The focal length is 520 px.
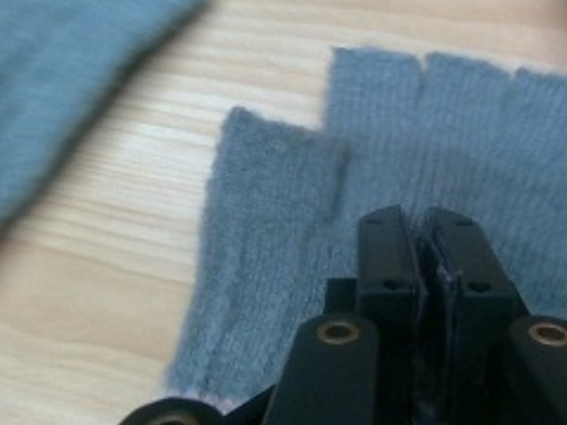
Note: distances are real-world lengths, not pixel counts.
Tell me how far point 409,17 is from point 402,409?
0.422 ft

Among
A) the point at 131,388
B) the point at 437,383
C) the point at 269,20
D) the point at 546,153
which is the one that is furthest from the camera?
the point at 269,20

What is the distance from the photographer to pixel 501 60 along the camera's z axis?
146 millimetres

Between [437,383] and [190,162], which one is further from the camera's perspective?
[190,162]

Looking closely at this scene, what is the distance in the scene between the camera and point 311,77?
0.528 ft

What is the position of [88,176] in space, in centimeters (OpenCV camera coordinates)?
(-5.7, -1.0, 16.4)

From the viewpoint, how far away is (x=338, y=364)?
2.53 inches

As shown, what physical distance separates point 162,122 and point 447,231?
0.106 metres

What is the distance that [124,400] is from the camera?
130mm

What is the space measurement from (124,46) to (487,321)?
0.455 feet

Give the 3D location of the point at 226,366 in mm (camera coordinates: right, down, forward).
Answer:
(-11, 31, 106)

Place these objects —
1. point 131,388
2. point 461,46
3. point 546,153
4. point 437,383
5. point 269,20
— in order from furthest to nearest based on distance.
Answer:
point 269,20 → point 461,46 → point 131,388 → point 546,153 → point 437,383

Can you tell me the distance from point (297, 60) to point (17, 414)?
0.406 feet

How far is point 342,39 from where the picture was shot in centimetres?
16.5

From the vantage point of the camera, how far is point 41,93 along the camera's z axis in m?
0.165

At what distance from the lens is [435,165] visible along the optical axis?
11.5 centimetres

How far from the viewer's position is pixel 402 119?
0.414ft

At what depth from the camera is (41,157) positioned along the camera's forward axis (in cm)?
15.6

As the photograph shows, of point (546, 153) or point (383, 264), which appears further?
point (546, 153)

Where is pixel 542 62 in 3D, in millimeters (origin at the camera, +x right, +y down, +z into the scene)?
(76, -44, 143)

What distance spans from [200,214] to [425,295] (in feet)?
0.261

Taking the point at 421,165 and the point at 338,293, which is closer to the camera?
the point at 338,293

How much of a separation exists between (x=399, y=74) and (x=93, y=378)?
0.110 meters
